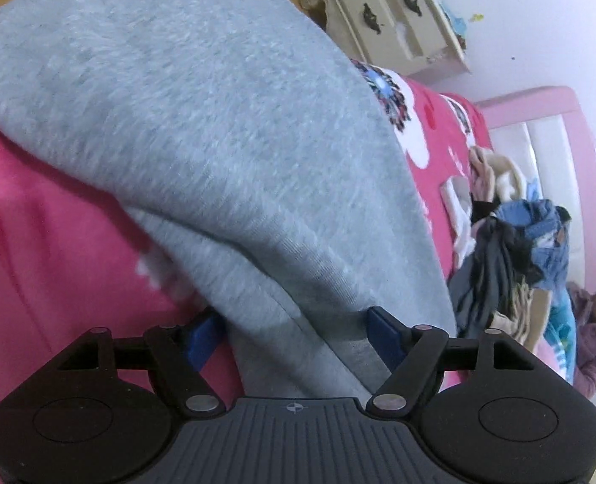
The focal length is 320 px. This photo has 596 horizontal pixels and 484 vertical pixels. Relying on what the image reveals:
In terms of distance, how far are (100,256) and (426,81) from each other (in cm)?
143.9

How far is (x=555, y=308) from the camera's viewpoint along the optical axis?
69.8 cm

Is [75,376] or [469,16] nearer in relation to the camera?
[75,376]

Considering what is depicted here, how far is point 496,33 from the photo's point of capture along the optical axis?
1011 millimetres

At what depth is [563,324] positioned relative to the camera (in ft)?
2.191

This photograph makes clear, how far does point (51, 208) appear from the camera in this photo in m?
0.097

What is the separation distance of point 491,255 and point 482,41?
121.5 centimetres

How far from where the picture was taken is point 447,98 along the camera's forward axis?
738 mm

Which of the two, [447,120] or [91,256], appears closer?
[91,256]

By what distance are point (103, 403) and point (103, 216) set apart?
0.082m

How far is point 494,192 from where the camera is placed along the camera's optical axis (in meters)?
0.687

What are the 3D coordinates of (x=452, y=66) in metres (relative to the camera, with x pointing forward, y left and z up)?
(1.001, -0.612, 0.690)

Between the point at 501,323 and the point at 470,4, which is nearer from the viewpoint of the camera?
the point at 501,323

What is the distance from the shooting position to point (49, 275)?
95 mm

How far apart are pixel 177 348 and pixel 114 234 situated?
63 millimetres

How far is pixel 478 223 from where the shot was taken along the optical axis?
1.969 feet

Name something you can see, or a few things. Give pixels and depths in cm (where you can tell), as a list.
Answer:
- pink bedspread (41, 255): 9.3 cm
- grey garment (193, 136)

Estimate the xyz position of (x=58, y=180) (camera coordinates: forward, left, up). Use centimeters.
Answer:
(9.8, 9.6, 2.4)
